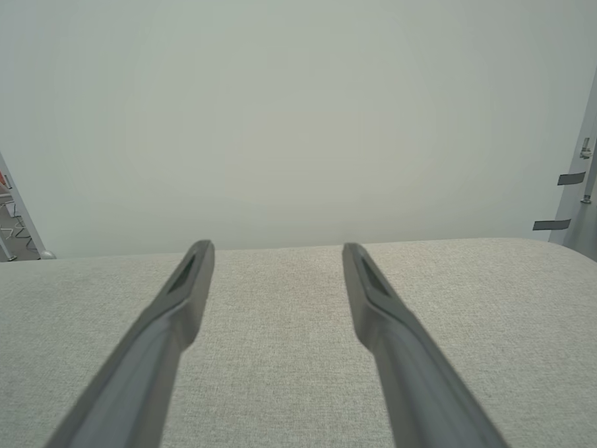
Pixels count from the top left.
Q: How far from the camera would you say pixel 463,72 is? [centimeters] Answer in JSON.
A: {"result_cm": 54.9}
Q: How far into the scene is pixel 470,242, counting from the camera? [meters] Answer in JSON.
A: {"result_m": 0.497}
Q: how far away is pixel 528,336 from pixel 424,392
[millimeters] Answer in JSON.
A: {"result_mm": 316}
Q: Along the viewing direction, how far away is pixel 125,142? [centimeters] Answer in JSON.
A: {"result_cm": 63.8}
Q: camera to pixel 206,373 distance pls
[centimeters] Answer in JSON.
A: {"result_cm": 27.8}
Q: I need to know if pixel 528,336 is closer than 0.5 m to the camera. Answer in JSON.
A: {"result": true}
